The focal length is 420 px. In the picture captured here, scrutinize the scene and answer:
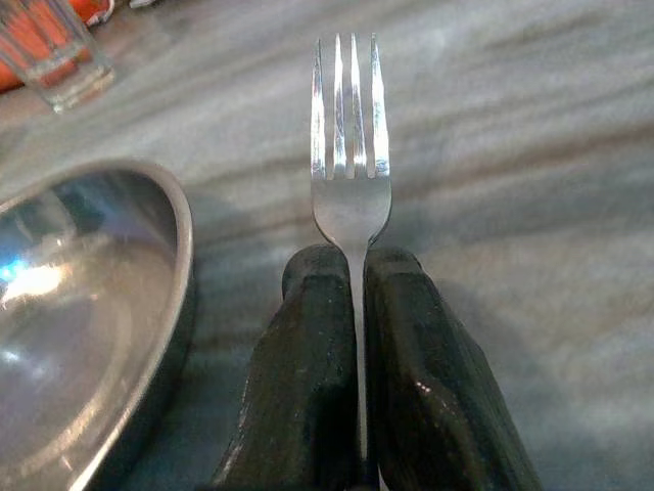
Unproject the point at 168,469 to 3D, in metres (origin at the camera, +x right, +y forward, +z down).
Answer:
(-0.037, 0.096, 0.053)

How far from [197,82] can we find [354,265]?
0.18 metres

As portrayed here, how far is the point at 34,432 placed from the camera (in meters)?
0.12

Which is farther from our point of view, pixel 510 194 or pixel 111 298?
pixel 111 298

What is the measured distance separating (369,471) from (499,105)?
118 mm

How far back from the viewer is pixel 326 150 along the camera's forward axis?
138mm

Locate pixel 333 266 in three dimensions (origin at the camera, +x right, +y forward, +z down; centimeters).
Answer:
(0.1, 9.2, 0.6)

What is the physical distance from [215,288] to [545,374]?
92mm

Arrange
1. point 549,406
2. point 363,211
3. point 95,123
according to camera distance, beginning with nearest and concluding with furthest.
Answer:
point 549,406 → point 363,211 → point 95,123

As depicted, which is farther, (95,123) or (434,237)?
(95,123)

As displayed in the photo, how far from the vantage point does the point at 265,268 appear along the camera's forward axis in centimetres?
12.5

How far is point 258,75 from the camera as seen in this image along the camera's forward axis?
0.709 feet

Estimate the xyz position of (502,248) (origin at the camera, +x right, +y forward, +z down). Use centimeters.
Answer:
(4.3, 10.3, 0.2)

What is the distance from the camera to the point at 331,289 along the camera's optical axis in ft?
0.25

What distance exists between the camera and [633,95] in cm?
11.9

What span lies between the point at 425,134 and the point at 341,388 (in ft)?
0.33

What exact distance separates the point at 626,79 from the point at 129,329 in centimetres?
17.1

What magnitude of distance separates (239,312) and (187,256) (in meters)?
0.02

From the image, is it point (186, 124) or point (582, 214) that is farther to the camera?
point (186, 124)

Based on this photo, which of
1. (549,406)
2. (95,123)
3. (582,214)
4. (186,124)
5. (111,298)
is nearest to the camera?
(549,406)

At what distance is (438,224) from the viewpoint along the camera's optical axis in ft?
0.37

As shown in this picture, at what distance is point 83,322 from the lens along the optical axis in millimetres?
142

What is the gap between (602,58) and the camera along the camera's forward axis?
0.435ft
